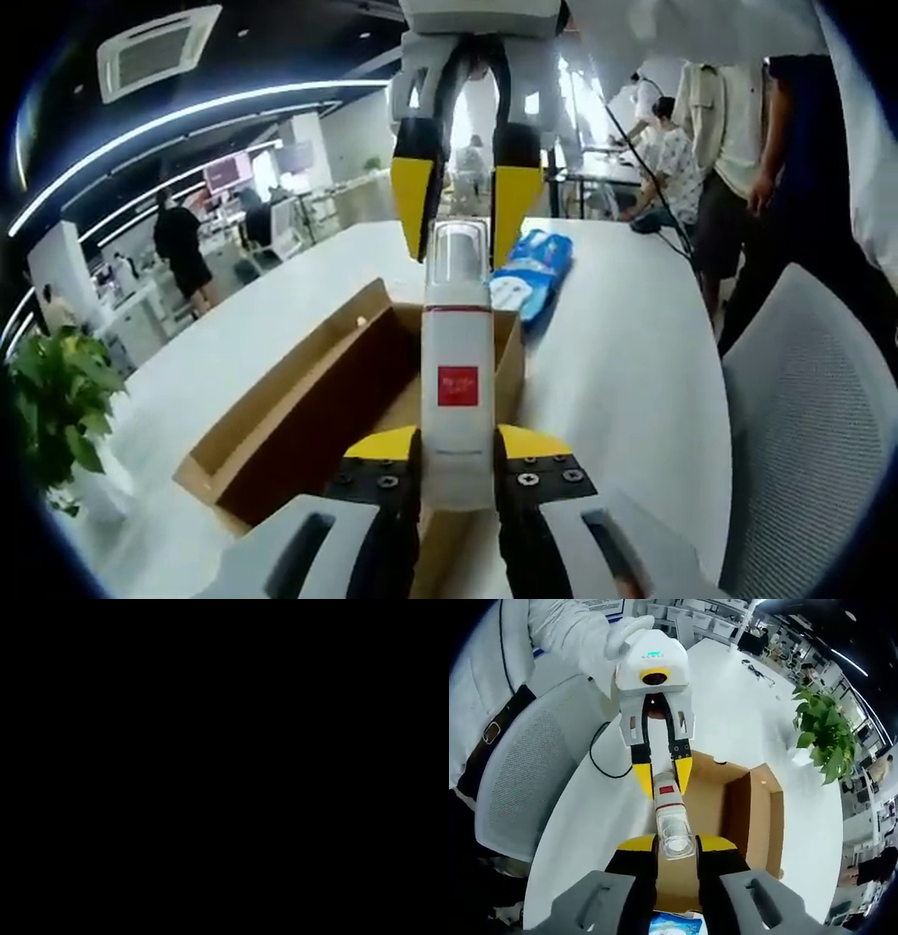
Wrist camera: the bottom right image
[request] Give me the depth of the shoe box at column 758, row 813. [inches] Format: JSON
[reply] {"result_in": 11.3}
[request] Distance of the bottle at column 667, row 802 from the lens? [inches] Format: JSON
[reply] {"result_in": 5.8}
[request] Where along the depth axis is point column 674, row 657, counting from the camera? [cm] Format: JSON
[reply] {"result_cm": 10.5}
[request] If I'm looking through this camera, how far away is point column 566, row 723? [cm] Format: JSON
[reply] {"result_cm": 30.8}
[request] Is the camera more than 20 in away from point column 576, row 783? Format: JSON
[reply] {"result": false}
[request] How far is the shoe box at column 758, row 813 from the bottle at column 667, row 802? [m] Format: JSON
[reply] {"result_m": 0.242}
